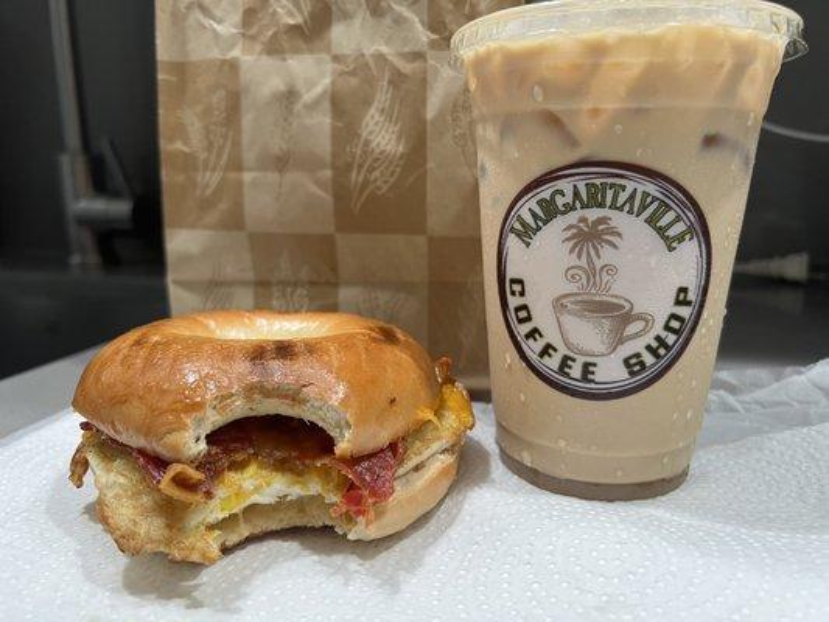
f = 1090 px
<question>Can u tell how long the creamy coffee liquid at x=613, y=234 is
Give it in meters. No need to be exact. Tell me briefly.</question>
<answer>At full length, the creamy coffee liquid at x=613, y=234 measures close to 0.13m.</answer>
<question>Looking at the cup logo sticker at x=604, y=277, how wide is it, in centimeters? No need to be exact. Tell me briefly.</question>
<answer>Width-wise, the cup logo sticker at x=604, y=277 comes in at 7cm.</answer>
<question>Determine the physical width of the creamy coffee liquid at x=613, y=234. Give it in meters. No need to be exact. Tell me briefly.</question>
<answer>The estimated width of the creamy coffee liquid at x=613, y=234 is 0.07m.</answer>
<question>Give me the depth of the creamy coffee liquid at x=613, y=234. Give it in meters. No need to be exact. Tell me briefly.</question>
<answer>From where the picture was taken, the creamy coffee liquid at x=613, y=234 is about 0.31m away.</answer>
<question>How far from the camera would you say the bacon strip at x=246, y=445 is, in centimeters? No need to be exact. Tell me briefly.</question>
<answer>The estimated depth of the bacon strip at x=246, y=445 from the camera is 32cm.</answer>
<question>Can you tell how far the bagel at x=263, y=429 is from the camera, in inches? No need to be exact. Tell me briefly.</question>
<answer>The range from the camera to the bagel at x=263, y=429 is 13in.</answer>
